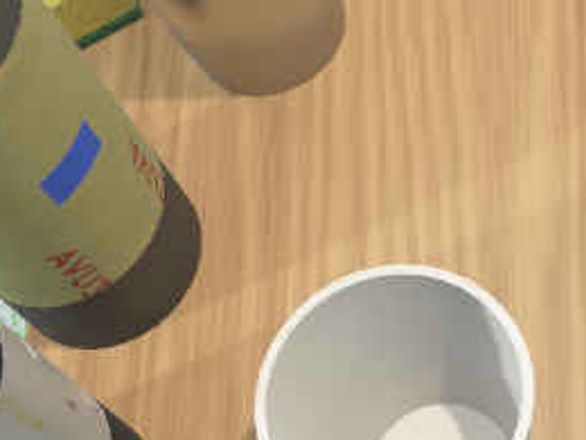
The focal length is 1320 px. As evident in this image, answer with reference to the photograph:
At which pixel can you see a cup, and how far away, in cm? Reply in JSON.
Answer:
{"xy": [402, 411], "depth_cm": 43.9}

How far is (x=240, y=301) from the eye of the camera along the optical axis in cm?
48.4

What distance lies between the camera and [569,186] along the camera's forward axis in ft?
1.54

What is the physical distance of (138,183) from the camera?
44.4 centimetres

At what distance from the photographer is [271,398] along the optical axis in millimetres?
375

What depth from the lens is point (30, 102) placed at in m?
0.38

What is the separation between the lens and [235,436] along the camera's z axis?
46.0cm

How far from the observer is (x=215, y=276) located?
492 millimetres

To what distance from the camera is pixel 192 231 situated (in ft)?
1.61
